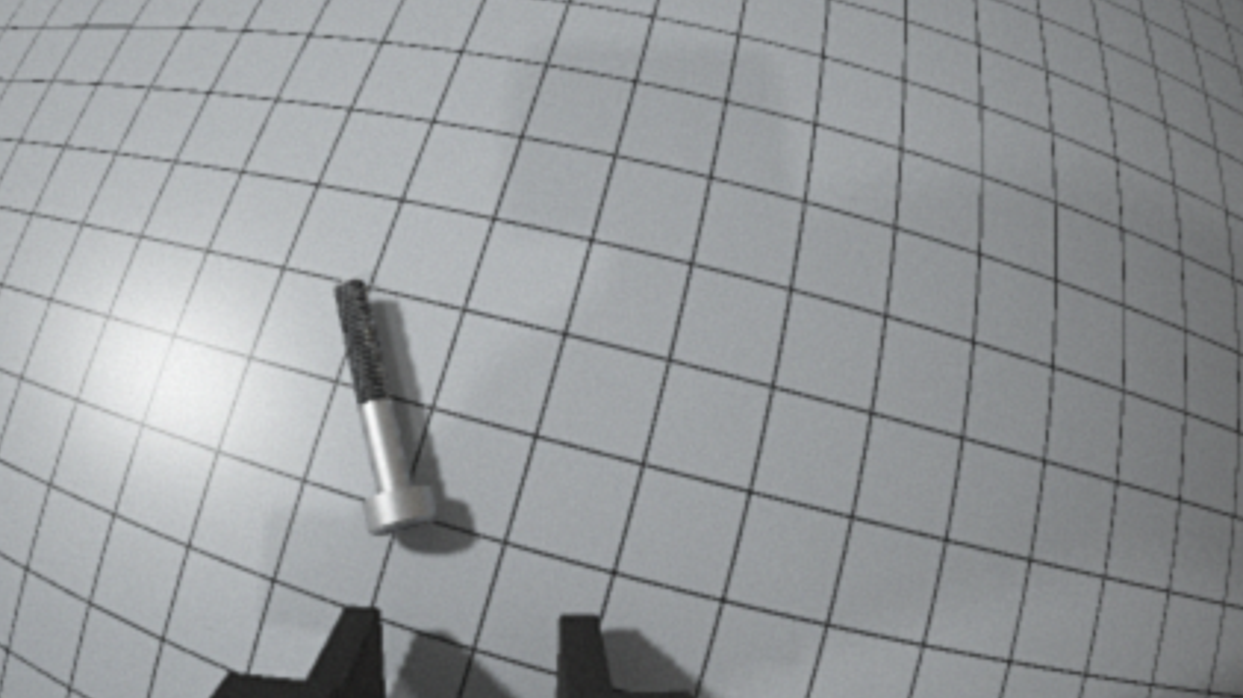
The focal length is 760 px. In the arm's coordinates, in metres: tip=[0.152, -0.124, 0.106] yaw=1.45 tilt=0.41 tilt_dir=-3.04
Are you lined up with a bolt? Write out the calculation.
Bolt: pixel (378, 422)
Going straight down, the gripper lands at: (476, 653)
Error right in the image ~ -0.021 m
Error up in the image ~ 0.048 m
Image right, in the arm's axes = (cos(yaw), sin(yaw)) = (cos(1.45), sin(1.45)) = (0.121, 0.993)
Image up, in the arm's axes = (-sin(yaw), cos(yaw)) = (-0.993, 0.121)
Move = error right * image right + error up * image up = -0.021 * (0.121, 0.993) + 0.048 * (-0.993, 0.121) = (-0.050, -0.015) m
New position = tip + move = (0.152, -0.124) + (-0.050, -0.015) = (0.102, -0.139) m
Distance to move = sqrt((-0.050)**2 + (-0.015)**2) = 0.052 m
Lined up (within 0.02 m)? 0.052 >= 0.02, so no
